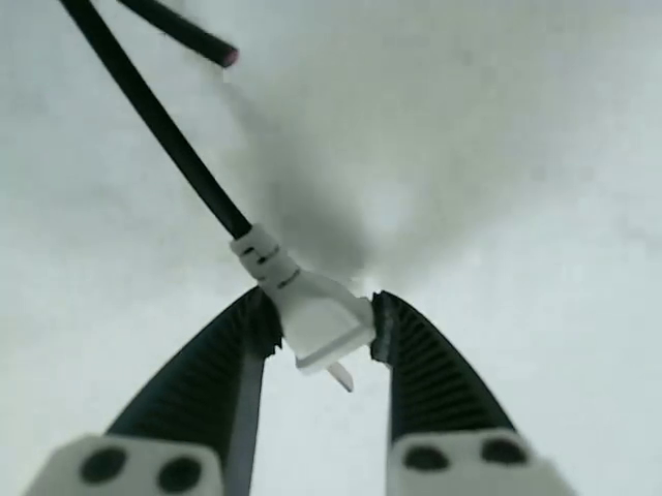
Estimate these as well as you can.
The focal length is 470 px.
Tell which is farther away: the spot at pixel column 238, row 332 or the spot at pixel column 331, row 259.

spot at pixel column 331, row 259

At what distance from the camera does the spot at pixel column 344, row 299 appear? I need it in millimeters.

120

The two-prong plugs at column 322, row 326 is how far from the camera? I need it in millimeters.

119

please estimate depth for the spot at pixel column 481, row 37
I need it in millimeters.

110

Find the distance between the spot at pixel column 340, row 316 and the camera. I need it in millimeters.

118

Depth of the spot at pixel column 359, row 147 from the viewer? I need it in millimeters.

123

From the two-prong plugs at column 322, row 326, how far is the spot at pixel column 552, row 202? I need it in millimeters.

71

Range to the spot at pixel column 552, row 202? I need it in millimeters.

128

